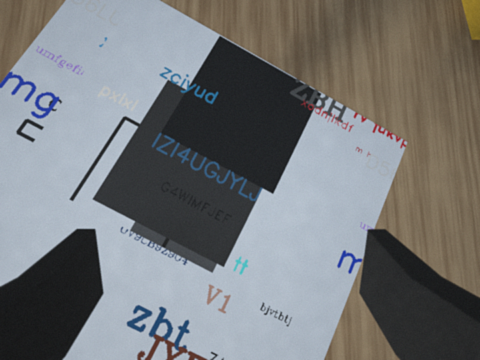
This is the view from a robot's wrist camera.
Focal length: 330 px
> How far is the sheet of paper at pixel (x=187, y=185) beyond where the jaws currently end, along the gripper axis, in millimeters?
Approx. 79 millimeters.
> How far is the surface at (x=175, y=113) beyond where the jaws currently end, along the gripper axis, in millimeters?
Approx. 97 millimeters.
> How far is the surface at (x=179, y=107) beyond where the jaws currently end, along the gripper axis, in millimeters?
Approx. 99 millimeters.
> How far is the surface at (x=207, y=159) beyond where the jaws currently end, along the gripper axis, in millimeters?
Approx. 88 millimeters.
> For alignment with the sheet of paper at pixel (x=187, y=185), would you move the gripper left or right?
Confirmed: left.
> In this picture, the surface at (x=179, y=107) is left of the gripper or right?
It's left for the surface at (x=179, y=107).
